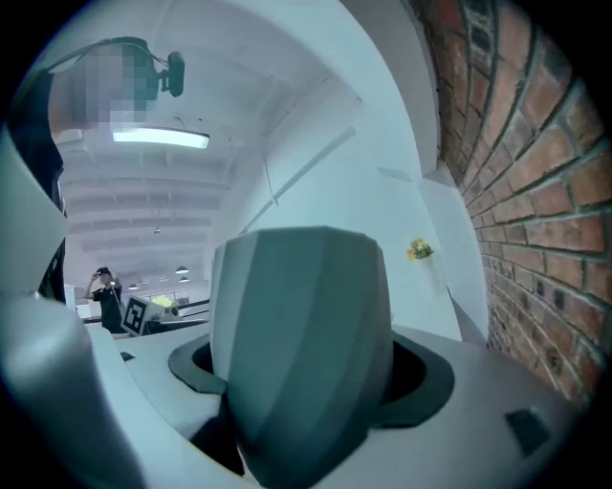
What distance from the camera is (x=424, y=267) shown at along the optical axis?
0.678 m

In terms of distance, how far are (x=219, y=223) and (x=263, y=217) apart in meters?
2.434

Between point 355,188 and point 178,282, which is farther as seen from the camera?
point 178,282

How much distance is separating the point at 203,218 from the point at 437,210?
5.437 meters

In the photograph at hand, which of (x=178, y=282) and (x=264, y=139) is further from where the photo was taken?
(x=178, y=282)

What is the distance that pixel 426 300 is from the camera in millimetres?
705

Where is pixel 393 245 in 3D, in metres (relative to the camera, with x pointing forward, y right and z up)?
(0.933, 0.615, 0.001)

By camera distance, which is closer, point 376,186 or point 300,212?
point 376,186

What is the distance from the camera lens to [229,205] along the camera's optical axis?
119.41 inches

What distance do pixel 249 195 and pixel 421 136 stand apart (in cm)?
241.6

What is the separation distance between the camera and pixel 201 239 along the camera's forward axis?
4819 mm

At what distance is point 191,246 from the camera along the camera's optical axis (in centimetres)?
477.5

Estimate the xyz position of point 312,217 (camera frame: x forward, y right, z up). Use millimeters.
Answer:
(1437, 56, 291)

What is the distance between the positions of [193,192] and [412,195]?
409.4 cm

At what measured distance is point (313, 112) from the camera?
48.32 inches

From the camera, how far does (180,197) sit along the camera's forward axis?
2.869m

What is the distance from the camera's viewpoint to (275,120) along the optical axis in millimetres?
1601
